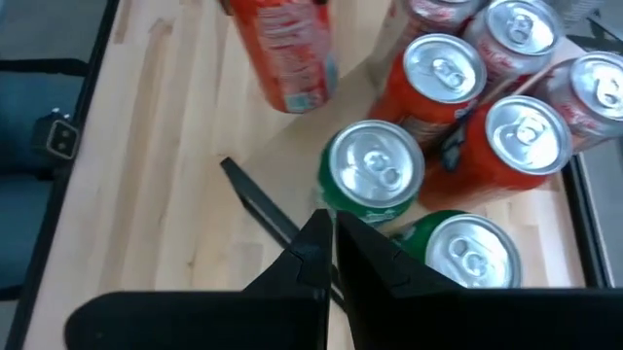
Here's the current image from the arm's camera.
Operator: In Hebrew reading order, which of the orange can located at (438, 76) or the silver can located at (580, 87) would be read first?
Robot: The silver can.
Operator: If the orange can located at (438, 76) had been mistakenly moved to exactly where the silver can located at (580, 87) is, which way would it need to go back in the image, right or left?
Robot: Left.
Operator: A scan reads the image's pixels row by row starting from the bottom. Which does it reach first, the orange can located at (438, 76) or the silver lid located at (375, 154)?
Robot: The silver lid.
